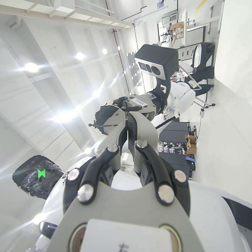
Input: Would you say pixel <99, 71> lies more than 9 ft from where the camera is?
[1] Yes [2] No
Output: 1
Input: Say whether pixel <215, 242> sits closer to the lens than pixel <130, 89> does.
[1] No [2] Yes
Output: 2
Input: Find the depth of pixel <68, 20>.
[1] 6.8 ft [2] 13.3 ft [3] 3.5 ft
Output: 2
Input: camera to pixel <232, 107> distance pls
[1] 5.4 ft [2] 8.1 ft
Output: 1
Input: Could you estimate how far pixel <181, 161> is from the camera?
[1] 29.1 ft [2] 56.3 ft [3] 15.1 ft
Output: 3
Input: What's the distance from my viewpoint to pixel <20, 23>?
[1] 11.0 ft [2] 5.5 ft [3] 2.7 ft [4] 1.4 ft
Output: 1
